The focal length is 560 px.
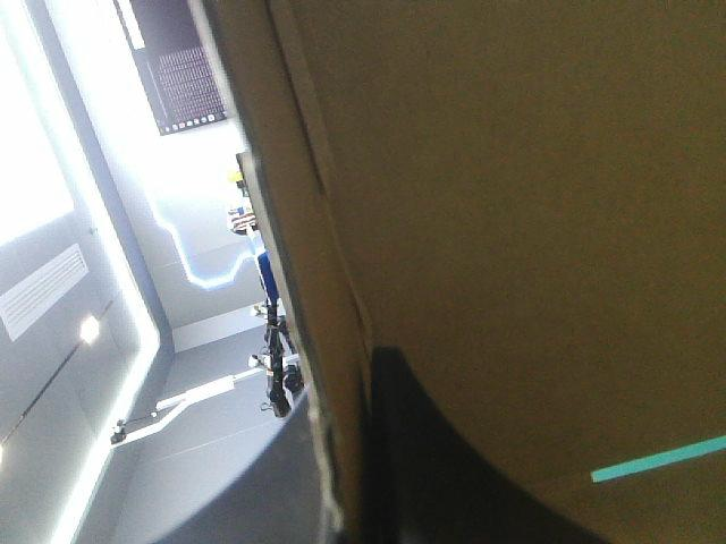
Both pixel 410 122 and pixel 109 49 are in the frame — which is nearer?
pixel 410 122

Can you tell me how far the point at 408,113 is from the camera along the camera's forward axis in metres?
0.134

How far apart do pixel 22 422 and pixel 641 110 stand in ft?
10.549

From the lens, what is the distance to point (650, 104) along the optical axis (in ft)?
0.465

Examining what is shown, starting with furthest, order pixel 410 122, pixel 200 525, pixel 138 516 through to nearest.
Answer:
pixel 138 516
pixel 410 122
pixel 200 525

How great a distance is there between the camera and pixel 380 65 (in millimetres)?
131

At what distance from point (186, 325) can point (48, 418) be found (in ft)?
4.435

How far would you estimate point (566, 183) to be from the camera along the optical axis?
0.471 feet

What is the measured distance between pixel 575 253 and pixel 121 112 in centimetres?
388.1

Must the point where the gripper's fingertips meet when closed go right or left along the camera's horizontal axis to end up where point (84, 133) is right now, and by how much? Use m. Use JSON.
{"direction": "left", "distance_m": 1.706}

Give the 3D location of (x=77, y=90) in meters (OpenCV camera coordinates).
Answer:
(-1.721, -0.948, 3.476)

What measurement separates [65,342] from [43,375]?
259 millimetres

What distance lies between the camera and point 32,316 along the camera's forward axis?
2955 mm

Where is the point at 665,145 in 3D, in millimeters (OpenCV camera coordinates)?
(78, -25, 145)

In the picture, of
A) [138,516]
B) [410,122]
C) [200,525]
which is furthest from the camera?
[138,516]

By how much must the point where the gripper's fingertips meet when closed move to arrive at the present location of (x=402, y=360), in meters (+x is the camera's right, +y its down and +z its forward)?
(0.007, -0.009, -0.011)

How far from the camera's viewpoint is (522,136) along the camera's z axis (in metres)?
0.139

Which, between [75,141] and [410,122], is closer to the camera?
[410,122]

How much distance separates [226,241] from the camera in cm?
406.4

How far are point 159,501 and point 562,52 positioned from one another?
344.7cm

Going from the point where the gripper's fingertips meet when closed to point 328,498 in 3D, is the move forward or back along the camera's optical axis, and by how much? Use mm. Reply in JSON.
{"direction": "back", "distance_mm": 53}

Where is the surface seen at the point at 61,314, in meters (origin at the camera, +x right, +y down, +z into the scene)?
(-1.664, 0.396, 3.178)

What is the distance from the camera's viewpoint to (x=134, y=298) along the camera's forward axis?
3.890 metres

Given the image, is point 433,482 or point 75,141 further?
point 75,141

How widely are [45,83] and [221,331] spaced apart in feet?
6.587

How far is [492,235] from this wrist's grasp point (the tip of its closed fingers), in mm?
53

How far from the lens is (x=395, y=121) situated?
0.134 meters
